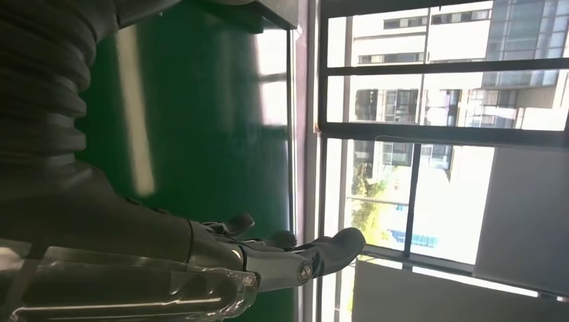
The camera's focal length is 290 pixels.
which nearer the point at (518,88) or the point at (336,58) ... the point at (518,88)
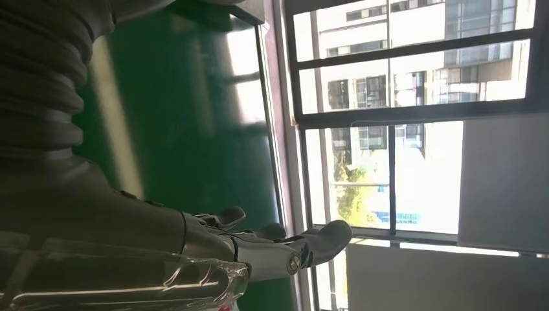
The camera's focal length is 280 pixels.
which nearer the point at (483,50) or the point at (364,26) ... the point at (483,50)
